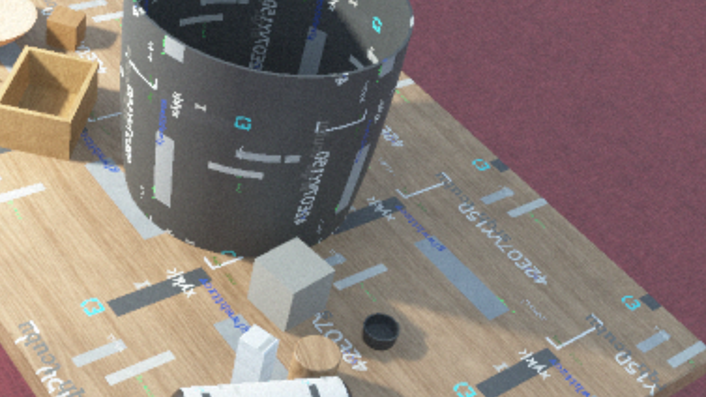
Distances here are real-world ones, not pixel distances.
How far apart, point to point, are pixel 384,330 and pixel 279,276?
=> 4.1 inches
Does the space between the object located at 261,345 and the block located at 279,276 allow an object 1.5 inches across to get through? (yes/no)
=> yes
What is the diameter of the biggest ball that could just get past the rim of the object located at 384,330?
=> 1.1 inches
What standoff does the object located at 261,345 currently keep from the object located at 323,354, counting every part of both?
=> 0.8 inches
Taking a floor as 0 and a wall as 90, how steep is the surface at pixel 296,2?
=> 88 degrees
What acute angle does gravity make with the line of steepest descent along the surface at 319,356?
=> 90 degrees
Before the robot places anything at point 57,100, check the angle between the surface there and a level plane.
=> 2 degrees
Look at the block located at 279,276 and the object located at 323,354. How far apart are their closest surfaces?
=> 1.3 inches
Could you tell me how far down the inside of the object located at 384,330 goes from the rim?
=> 0.4 inches
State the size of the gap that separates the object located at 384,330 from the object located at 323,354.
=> 1.7 inches
